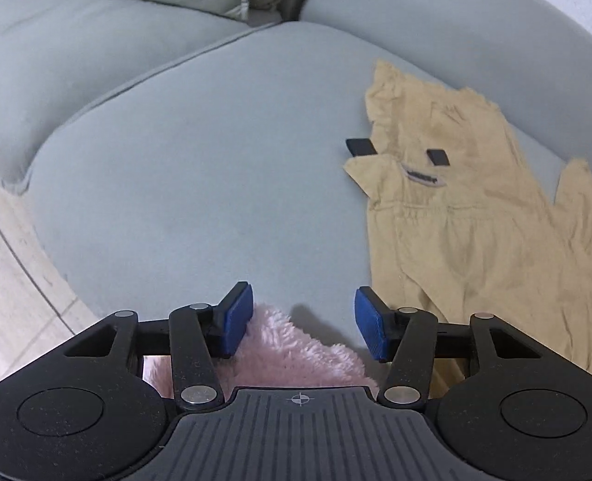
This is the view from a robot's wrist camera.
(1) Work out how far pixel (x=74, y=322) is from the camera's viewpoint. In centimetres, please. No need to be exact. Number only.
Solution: 56
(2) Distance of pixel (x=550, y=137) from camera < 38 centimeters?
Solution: no
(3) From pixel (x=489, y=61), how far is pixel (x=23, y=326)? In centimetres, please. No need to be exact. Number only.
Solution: 108
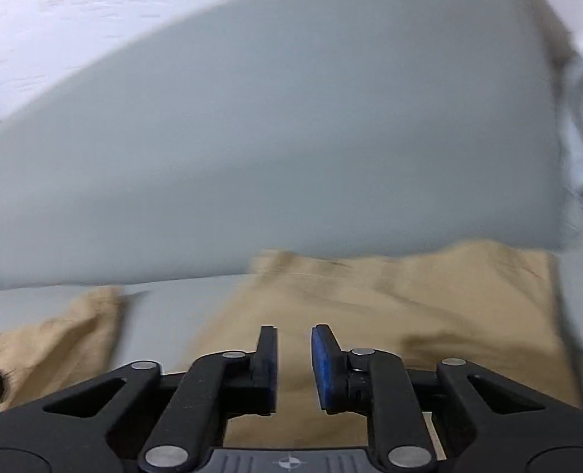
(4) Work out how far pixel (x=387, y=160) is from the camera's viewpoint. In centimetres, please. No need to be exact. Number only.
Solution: 34
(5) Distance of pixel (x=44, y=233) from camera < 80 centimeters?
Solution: yes
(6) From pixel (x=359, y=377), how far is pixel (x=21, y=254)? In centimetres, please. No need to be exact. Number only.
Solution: 64
